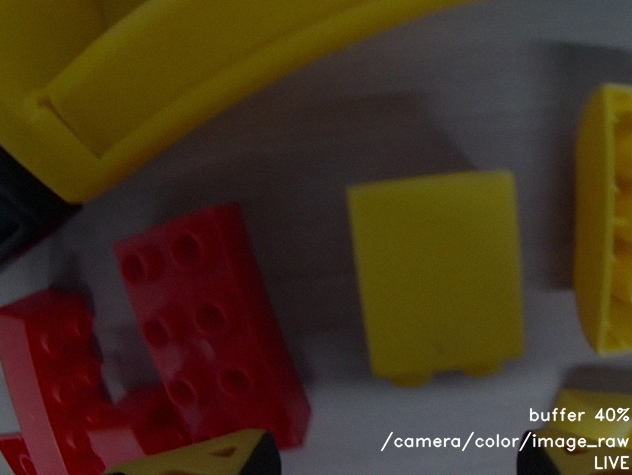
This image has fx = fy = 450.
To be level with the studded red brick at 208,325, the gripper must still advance 2.0 centimetres.
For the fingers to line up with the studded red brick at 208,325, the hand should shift 4.3 centimetres left.
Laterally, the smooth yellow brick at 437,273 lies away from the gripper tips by 0.7 centimetres right.
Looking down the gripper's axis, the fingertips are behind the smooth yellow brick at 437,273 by 1.4 centimetres.
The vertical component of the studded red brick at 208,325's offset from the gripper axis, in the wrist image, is 2.2 centimetres up.
